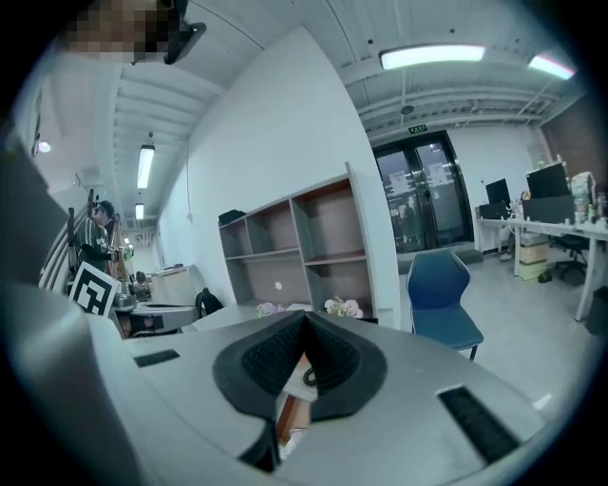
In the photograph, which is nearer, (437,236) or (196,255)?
(196,255)

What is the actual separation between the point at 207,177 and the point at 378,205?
1.61m

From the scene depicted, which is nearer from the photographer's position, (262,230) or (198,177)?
(262,230)

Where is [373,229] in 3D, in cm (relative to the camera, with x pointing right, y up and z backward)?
(30.0, 3.8, -59.4)

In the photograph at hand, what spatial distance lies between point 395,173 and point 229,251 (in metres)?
3.35

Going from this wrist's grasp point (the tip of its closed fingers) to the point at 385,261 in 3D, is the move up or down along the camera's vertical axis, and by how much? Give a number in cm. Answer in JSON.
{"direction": "down", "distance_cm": 5.2}

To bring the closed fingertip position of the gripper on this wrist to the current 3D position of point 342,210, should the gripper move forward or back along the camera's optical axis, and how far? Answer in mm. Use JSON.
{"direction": "forward", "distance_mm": 544}

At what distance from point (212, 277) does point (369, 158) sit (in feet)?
5.76

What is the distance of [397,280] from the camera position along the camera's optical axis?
1.858 ft

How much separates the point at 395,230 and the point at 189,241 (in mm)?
3751

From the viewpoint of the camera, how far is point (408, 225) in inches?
104.84

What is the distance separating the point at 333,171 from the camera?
0.65 m

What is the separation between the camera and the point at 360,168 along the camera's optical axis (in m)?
0.59

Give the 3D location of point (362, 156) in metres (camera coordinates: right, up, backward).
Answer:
(0.259, 0.373, -0.576)

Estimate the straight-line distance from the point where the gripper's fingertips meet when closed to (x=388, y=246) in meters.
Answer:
0.59

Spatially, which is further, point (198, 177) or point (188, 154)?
point (188, 154)

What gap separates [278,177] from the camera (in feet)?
2.67

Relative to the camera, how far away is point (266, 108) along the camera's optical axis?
0.81 m

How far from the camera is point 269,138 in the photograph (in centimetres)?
81.9

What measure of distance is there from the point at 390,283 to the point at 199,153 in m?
2.29

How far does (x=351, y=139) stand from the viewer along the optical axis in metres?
0.59

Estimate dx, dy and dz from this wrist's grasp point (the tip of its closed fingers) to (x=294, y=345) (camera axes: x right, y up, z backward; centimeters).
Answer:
(0.0, -1.9, 2.4)

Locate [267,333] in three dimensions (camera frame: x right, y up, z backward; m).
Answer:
(-0.020, -0.050, -0.066)

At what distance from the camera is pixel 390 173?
268.0cm

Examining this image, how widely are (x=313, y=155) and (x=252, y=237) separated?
1.852 feet

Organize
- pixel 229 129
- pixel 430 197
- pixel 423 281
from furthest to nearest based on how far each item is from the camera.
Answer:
1. pixel 430 197
2. pixel 229 129
3. pixel 423 281

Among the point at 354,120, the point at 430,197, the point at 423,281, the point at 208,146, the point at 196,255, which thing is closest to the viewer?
the point at 354,120
